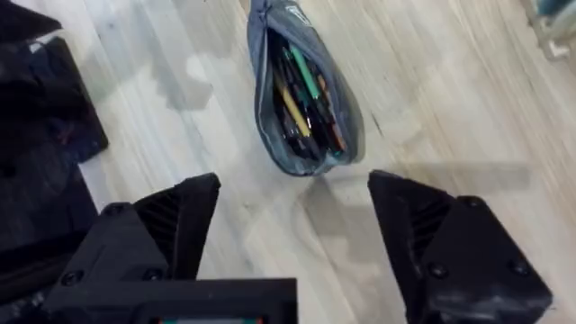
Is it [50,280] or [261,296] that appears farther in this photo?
[50,280]

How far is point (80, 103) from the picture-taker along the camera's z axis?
1.690ft

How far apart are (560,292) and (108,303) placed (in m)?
0.460

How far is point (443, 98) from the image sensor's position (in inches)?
15.53

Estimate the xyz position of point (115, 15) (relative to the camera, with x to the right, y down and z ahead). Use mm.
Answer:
(-274, -220, 511)

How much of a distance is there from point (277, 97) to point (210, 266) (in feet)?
0.869

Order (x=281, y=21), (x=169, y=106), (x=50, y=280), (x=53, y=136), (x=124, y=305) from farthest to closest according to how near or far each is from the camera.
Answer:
1. (x=53, y=136)
2. (x=169, y=106)
3. (x=50, y=280)
4. (x=281, y=21)
5. (x=124, y=305)

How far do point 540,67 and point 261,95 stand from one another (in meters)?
0.313

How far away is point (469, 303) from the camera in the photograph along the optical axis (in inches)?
3.81

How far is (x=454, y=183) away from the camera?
39.3 centimetres

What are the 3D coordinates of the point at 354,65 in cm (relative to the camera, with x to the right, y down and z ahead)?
(7.9, -11.8, 42.1)

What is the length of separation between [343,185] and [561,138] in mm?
247

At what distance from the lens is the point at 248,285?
9.8 cm

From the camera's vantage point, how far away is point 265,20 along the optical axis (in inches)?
13.81

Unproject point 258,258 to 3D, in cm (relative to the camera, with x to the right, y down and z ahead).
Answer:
(-4.6, 14.2, 46.0)

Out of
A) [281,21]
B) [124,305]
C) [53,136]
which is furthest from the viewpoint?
[53,136]

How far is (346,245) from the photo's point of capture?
1.407ft

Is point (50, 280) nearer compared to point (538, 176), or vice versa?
point (538, 176)

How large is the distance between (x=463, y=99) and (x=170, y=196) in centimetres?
35.9

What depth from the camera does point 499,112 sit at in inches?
14.94

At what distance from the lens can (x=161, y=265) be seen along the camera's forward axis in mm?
113

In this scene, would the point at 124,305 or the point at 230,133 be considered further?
the point at 230,133

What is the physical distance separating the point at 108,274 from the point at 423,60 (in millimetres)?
397
